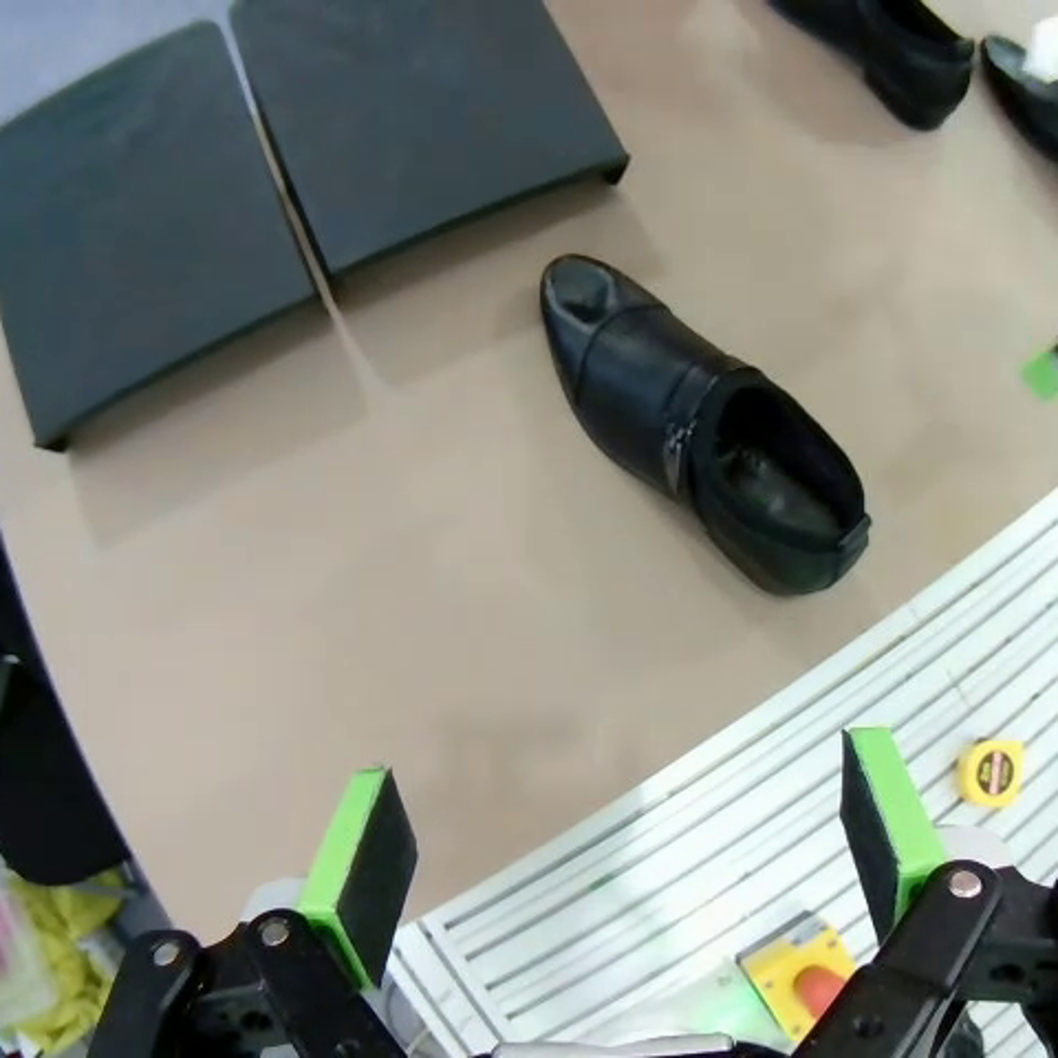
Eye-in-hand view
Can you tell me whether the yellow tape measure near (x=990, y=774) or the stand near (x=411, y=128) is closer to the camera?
stand
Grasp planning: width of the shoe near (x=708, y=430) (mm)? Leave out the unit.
96
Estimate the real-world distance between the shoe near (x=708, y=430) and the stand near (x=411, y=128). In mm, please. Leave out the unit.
280
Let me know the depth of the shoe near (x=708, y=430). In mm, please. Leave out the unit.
444
